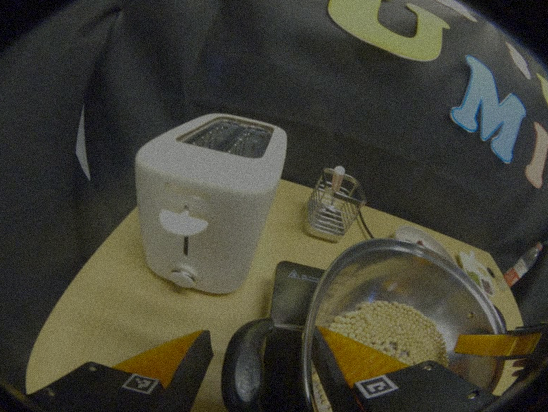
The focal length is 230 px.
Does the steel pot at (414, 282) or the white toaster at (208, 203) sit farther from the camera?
steel pot
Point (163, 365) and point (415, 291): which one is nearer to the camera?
point (163, 365)
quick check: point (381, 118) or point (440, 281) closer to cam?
point (440, 281)
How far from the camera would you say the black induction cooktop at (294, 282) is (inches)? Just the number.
9.1
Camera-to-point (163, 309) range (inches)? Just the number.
8.0
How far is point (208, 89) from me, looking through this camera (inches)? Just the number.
17.5
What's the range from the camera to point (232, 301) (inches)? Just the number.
9.5
